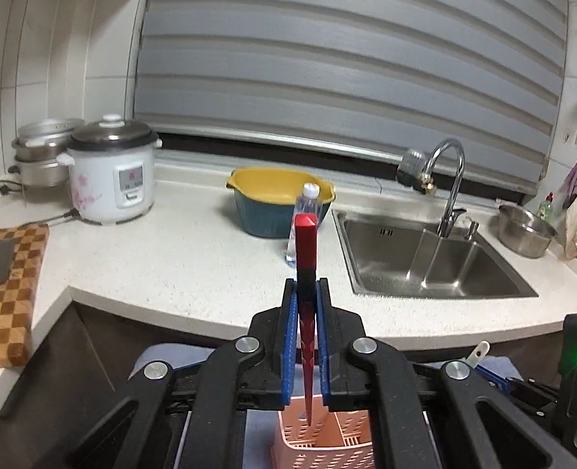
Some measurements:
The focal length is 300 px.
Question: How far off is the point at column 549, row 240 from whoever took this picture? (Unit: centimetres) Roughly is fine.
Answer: 77 centimetres

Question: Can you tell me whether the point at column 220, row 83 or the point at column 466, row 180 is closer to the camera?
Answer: the point at column 220, row 83

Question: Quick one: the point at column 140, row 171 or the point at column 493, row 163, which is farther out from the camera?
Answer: the point at column 493, row 163

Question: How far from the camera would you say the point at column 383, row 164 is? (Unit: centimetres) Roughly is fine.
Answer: 103 centimetres

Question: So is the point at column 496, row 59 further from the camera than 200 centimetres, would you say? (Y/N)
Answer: N

